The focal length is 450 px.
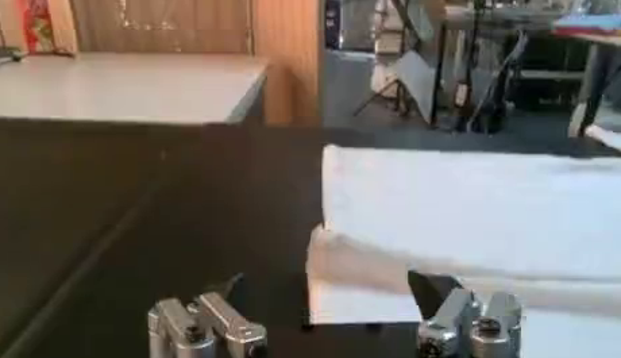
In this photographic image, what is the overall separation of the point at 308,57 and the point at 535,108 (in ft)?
11.04

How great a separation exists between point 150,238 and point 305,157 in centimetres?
22.2

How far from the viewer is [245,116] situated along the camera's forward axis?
0.79 m

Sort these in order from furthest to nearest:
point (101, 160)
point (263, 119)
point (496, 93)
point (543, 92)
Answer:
point (543, 92) → point (496, 93) → point (263, 119) → point (101, 160)

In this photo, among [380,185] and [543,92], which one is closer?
[380,185]

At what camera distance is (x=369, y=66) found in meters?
5.60

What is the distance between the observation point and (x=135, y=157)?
0.52 metres

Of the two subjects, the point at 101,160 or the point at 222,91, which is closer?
the point at 101,160

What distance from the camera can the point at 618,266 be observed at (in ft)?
1.08

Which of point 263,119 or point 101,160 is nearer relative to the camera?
point 101,160

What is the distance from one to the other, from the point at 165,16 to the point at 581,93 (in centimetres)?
347.0

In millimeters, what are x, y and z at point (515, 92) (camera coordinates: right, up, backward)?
(1828, 773, -3963)

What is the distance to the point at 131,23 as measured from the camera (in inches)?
52.62

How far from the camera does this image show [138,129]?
61.1 centimetres

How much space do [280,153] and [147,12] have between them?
1.03m

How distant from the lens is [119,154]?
528mm

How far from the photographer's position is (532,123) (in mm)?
3431

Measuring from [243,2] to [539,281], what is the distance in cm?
129.1

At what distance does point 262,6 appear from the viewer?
4.202 feet

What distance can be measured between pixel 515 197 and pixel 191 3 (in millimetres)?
1205

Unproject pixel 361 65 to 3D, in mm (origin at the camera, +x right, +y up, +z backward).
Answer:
(648, 1448, -5691)

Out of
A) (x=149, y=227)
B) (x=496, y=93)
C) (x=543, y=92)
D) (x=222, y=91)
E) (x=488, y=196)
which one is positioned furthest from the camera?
(x=543, y=92)

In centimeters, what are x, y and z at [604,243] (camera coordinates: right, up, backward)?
(23.8, -5.2, -35.8)
